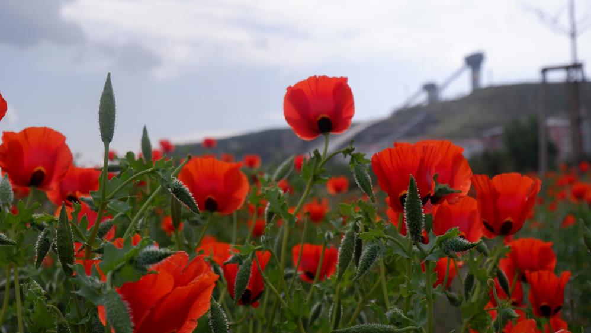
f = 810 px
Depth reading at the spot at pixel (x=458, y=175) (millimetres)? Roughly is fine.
577
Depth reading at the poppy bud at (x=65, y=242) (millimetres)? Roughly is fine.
478
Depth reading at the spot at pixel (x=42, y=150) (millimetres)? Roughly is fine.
650
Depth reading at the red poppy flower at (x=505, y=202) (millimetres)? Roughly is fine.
625
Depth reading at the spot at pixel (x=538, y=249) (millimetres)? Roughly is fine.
740
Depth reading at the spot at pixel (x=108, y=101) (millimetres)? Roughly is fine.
519
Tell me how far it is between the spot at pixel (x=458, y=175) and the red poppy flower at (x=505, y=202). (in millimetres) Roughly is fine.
70
